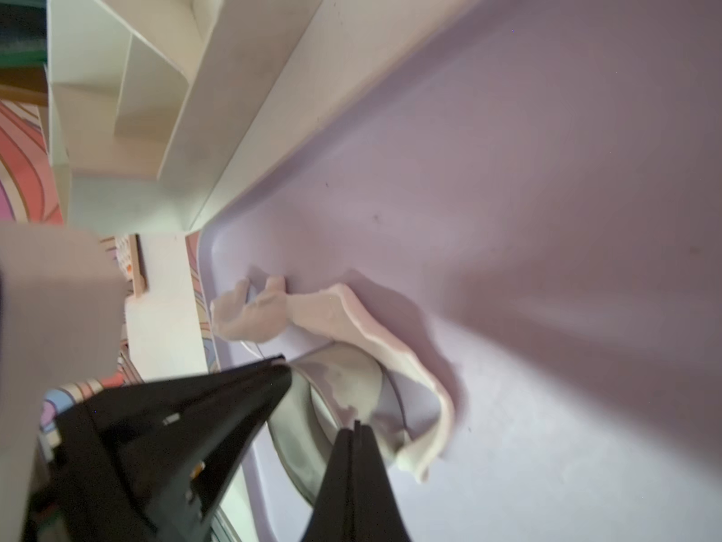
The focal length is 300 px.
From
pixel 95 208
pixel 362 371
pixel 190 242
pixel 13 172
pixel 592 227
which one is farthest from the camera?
pixel 13 172

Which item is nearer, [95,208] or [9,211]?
[95,208]

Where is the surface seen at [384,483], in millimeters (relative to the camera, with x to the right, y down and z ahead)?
(5, 45, 69)

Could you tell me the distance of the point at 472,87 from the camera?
0.350ft

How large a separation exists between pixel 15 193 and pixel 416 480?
660 mm

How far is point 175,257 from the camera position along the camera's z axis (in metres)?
0.33

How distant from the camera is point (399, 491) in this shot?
0.510 ft

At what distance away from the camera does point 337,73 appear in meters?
0.15

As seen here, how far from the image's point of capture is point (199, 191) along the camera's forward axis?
24.8 cm

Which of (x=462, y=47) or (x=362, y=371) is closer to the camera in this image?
(x=462, y=47)

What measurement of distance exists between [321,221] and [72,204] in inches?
6.97

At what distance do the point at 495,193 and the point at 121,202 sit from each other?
25.0cm

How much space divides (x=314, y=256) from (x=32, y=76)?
220mm

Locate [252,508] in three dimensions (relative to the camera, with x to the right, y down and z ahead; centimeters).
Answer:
(-9.3, 19.0, 26.0)

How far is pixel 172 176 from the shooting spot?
0.713 feet

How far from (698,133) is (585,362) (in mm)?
63

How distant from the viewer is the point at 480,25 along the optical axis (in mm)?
103

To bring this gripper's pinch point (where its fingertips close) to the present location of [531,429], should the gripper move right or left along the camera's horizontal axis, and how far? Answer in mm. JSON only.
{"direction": "right", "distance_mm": 61}

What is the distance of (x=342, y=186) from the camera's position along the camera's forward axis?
0.15 m

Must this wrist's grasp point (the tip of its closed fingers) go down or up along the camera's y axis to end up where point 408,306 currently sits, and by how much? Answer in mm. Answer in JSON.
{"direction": "up", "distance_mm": 36}

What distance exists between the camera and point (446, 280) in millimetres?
123

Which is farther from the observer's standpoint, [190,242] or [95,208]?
[190,242]

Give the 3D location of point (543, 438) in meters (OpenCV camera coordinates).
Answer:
(0.064, 0.055, 0.107)

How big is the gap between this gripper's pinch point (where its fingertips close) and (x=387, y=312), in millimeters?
61

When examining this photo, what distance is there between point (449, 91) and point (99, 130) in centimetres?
22.2

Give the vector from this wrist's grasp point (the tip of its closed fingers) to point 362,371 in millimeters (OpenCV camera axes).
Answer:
(0, -7, 45)

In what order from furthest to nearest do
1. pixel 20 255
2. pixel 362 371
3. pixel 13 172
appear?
pixel 13 172 > pixel 362 371 > pixel 20 255
